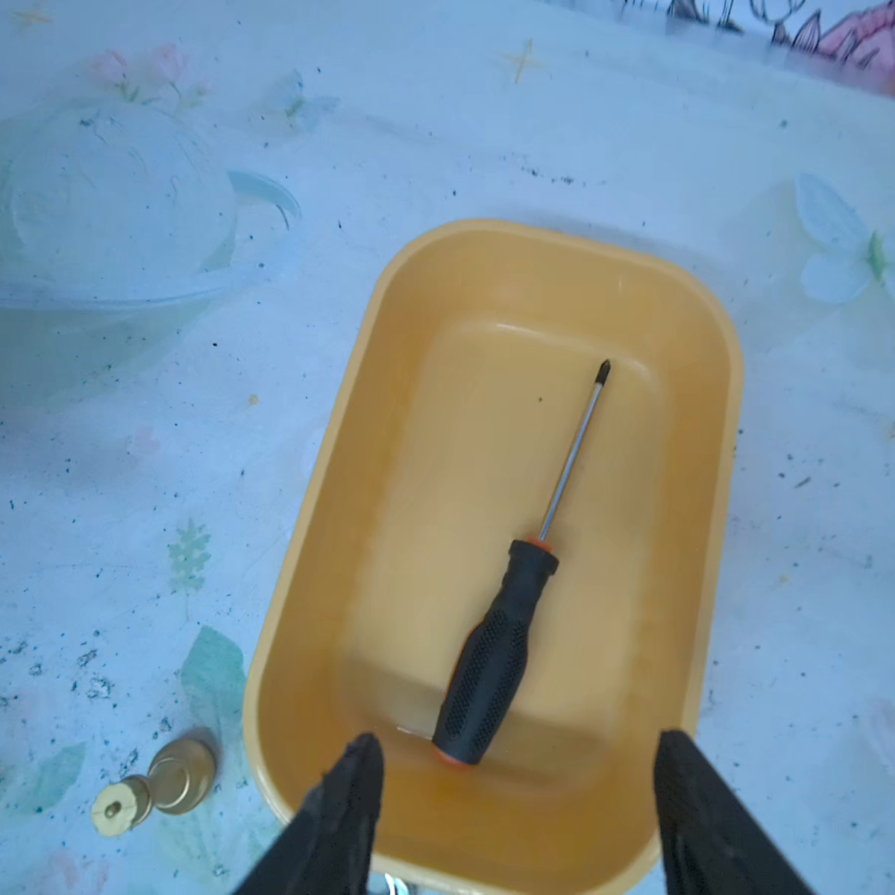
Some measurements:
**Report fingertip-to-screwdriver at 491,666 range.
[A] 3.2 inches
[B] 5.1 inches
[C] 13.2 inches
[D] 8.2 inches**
B

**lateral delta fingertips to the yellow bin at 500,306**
Left 0.4 inches.

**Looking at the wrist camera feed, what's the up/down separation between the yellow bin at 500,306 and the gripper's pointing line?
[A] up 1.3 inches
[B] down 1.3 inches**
A

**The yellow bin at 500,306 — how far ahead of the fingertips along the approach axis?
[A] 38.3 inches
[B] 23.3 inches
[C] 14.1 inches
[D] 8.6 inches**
D

